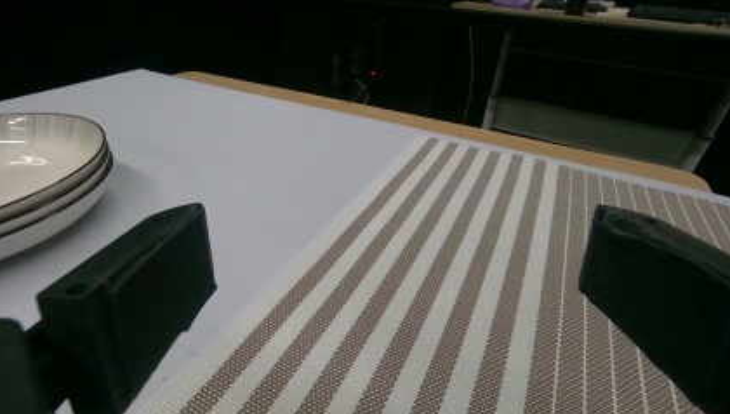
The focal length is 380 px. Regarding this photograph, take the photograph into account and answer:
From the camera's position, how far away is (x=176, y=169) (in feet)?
1.133

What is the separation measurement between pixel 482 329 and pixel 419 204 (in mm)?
126

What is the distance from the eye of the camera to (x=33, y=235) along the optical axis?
0.738ft

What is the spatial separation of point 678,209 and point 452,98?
59.17 inches

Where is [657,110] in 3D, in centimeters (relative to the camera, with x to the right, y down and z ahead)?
(105.5, -34.8, 135.1)

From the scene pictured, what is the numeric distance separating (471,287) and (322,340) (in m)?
0.096

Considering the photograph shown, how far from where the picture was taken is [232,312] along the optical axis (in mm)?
210

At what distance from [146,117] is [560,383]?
47.9 cm

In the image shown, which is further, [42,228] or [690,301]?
[42,228]

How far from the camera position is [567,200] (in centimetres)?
32.1

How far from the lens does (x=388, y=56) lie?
6.178ft

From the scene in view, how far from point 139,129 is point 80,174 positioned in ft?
0.631

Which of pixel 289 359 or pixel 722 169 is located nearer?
pixel 289 359

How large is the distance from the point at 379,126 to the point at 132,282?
406mm

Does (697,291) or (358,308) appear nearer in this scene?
(697,291)

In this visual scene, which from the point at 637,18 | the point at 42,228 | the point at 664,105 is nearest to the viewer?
the point at 42,228

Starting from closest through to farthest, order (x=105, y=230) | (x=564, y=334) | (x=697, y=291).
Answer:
(x=697, y=291) → (x=564, y=334) → (x=105, y=230)

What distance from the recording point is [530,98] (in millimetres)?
1551

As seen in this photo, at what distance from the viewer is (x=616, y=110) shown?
4.647 ft

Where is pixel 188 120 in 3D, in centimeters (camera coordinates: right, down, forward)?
(-20.8, -10.2, 44.4)

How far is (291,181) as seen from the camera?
1.092ft

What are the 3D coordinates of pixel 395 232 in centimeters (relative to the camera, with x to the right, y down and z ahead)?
(2.2, 1.8, 27.6)

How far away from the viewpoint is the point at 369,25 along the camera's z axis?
1924 millimetres
